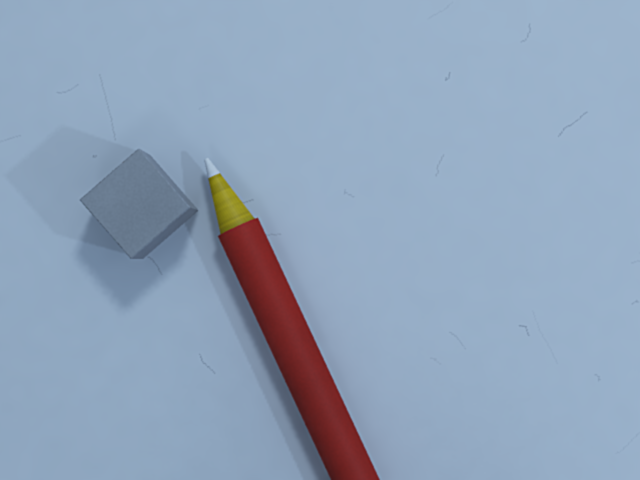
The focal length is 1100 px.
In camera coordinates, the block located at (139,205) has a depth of 32.5cm.
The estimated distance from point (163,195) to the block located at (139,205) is 0.8cm.
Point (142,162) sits 32.5cm from the camera.
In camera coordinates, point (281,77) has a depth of 34.9cm.
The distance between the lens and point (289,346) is 33.4cm.
